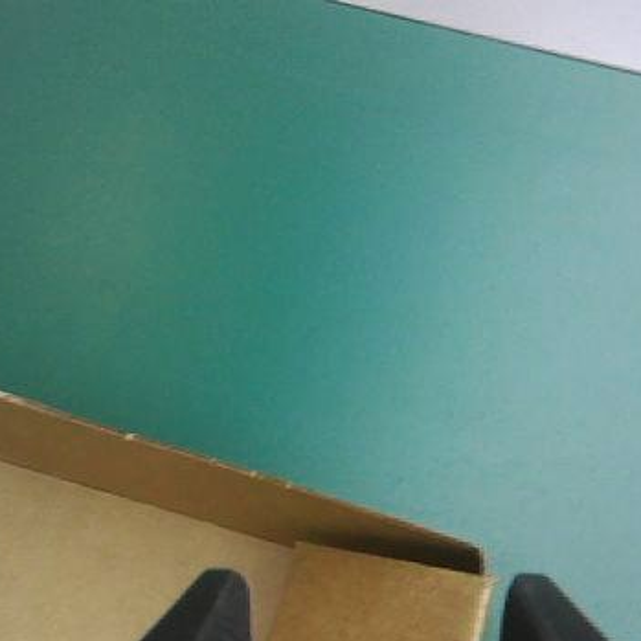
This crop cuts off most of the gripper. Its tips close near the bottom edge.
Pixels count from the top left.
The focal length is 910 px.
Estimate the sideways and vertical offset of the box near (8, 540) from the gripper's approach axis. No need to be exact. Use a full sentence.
It's 16 centimeters to the left and 12 centimeters down in the gripper's frame.

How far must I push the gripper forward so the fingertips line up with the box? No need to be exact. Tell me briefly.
About 24 centimeters along the axis.

